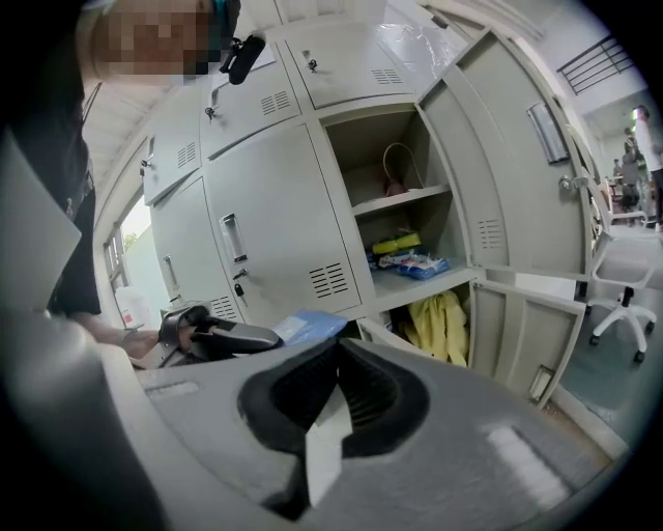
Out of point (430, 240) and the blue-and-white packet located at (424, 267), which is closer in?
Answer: The blue-and-white packet located at (424, 267)
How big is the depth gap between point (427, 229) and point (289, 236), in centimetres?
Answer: Roughly 24.3 cm
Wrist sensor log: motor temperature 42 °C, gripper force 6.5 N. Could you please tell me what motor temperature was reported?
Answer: 42 °C
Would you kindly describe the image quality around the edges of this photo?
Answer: The edges are dark and distorted, as if seen through a wide-angle lens.
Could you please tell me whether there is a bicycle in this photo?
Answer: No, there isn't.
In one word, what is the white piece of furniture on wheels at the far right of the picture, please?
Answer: Chair
